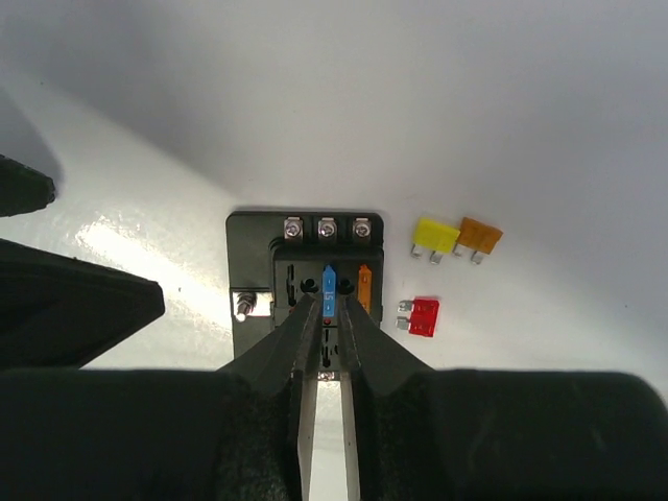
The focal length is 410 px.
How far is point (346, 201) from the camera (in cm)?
18.3
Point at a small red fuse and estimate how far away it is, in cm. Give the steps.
Location: (423, 308)
Opposite edges: (414, 334), (420, 297)
Span in the image = sqrt((420 - 414)**2 + (334 - 297)**2) = 37 px
True span ~ 1.9 cm
Depth = focal length * true span / span in the image = 410 * 1.9 / 37 = 21.1 cm
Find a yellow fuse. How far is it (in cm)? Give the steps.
Location: (436, 237)
Opposite edges: (413, 234), (452, 249)
Span in the image = sqrt((452 - 413)**2 + (249 - 234)**2) = 42 px
True span ~ 1.9 cm
Depth = focal length * true span / span in the image = 410 * 1.9 / 42 = 18.5 cm
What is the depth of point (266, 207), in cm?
18.4
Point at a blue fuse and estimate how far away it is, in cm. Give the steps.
Location: (328, 276)
Opposite edges: (329, 265), (329, 316)
Span in the image = 316 - 265 = 51 px
True span ~ 2.1 cm
Depth = focal length * true span / span in the image = 410 * 2.1 / 51 = 16.9 cm
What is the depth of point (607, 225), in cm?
18.9
